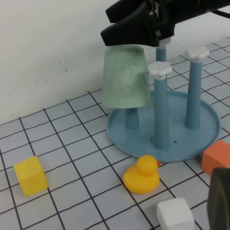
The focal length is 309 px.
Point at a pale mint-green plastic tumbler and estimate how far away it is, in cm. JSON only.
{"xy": [125, 77], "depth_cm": 46.6}
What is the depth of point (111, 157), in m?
0.503
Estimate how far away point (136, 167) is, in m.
0.432
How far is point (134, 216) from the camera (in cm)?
40.5
